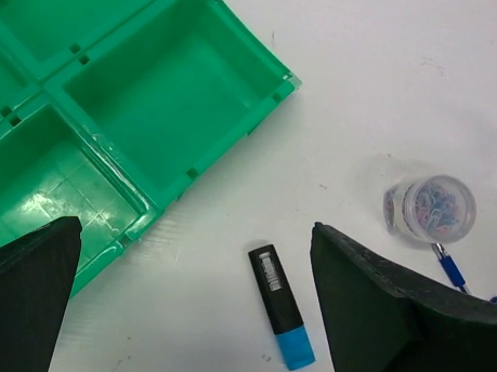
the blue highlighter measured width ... 2.6cm
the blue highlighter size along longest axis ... 10.4cm
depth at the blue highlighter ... 35.6cm
